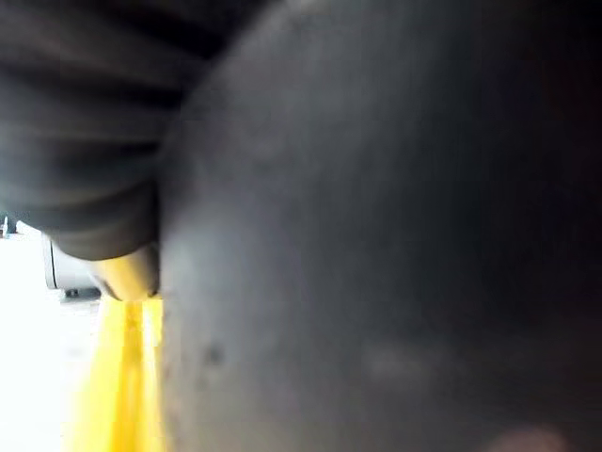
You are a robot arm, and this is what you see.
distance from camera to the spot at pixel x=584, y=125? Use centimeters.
7.3 cm

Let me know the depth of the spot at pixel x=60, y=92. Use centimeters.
8.0 cm

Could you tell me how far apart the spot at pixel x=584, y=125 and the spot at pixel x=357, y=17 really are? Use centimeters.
6.4 cm

